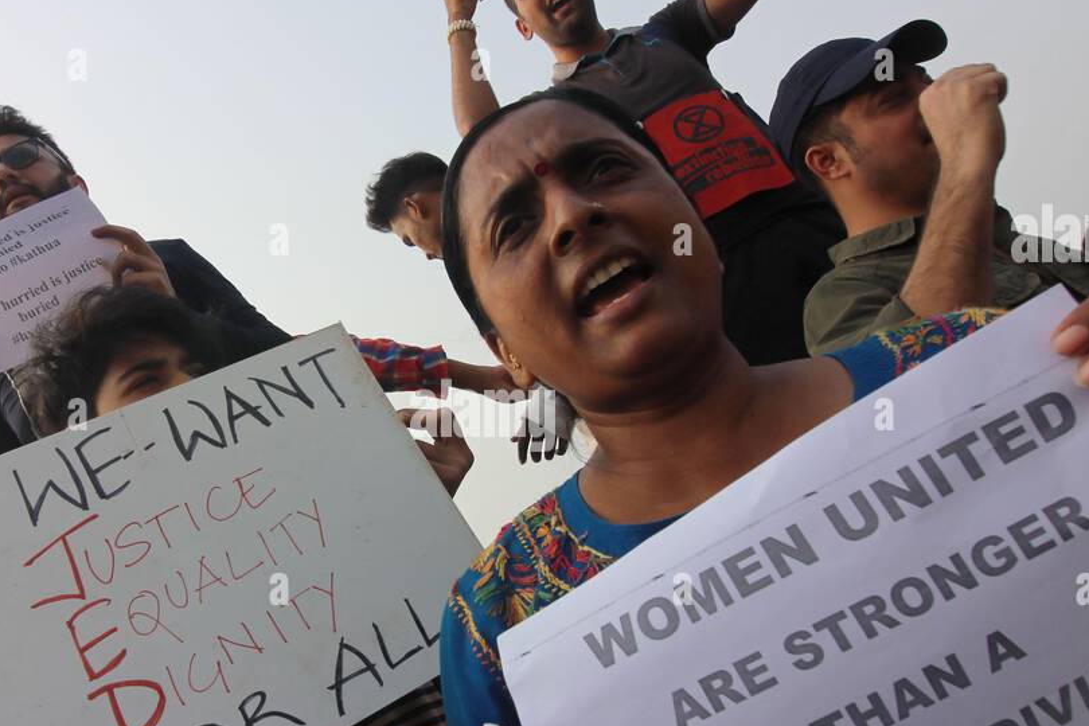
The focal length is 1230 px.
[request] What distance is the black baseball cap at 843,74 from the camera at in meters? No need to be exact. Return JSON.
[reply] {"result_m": 1.5}
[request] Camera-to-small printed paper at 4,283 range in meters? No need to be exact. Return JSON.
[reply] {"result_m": 1.5}
